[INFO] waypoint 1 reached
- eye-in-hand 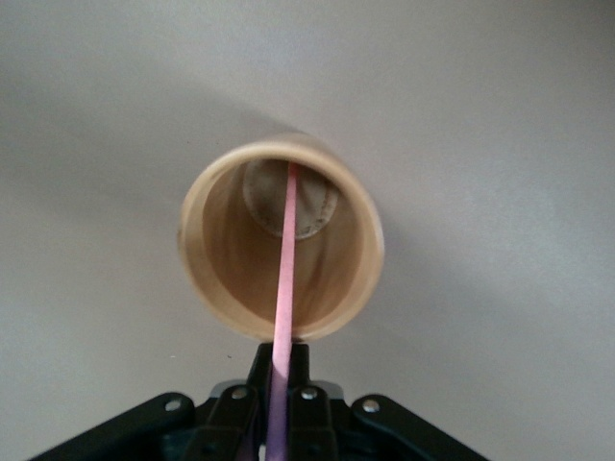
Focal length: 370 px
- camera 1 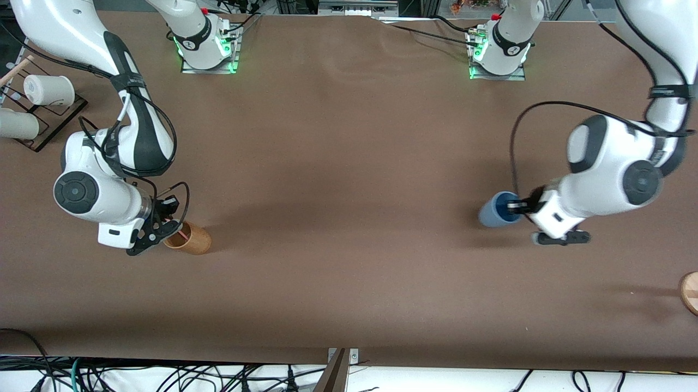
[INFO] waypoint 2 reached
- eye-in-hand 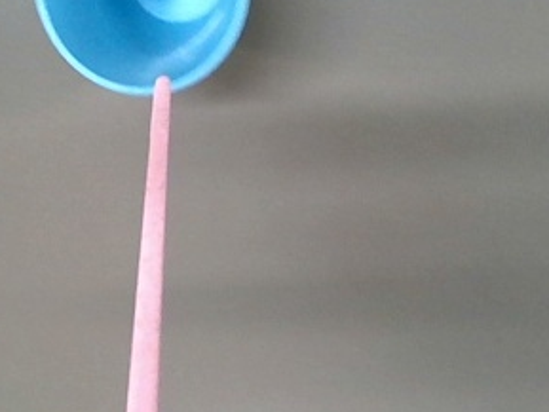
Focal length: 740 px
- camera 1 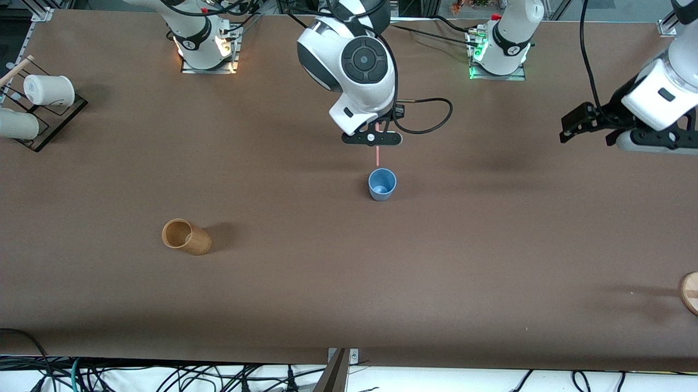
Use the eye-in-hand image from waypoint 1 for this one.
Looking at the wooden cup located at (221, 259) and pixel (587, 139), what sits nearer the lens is the wooden cup located at (221, 259).
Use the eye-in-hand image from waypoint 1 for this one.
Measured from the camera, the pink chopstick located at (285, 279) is 6.7 in away.
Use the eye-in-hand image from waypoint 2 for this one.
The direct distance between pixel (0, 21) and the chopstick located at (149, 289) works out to 9.5 in.
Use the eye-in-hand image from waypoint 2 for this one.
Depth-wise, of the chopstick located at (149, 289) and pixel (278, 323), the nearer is the chopstick located at (149, 289).
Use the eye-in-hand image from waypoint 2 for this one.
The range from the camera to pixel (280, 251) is 16.3 in.
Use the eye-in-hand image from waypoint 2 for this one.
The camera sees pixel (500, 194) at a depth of 15.8 in.
